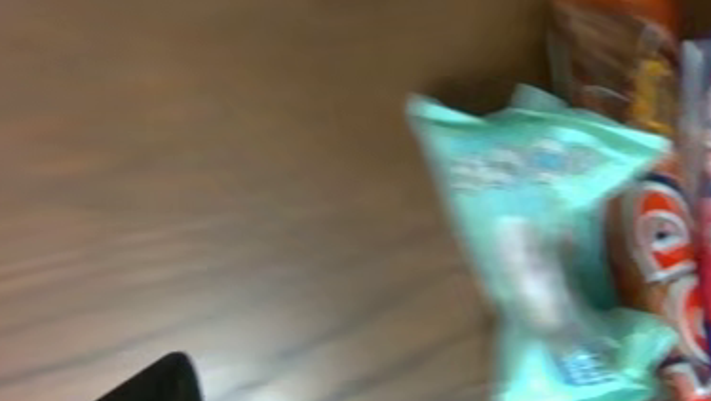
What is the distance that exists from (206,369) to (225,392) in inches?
0.43

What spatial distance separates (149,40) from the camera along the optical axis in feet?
0.714

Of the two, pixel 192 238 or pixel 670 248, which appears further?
pixel 192 238

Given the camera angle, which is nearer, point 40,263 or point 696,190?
point 696,190

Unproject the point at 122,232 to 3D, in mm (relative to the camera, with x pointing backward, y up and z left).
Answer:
(-227, -11, 79)

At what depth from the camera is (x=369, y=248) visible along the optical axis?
0.229 metres

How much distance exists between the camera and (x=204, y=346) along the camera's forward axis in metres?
0.234

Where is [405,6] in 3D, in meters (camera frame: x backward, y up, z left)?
(-0.216, 0.069, -0.018)

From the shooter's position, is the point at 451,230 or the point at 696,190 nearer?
the point at 696,190

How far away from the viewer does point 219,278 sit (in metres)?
0.230

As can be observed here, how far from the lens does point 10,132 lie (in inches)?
8.74

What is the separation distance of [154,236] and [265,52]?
7.5cm

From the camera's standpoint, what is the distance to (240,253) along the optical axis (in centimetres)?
22.9

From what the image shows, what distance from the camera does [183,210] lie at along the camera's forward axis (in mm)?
226

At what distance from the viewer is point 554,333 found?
0.621 ft

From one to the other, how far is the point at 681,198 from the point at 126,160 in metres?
0.186

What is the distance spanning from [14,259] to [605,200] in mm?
198

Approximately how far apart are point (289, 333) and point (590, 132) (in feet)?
0.422

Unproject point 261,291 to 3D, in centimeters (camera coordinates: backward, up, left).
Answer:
(-23.1, -3.3, 3.3)

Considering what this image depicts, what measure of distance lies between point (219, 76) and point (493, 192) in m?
0.102

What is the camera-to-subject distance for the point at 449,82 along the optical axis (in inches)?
8.65
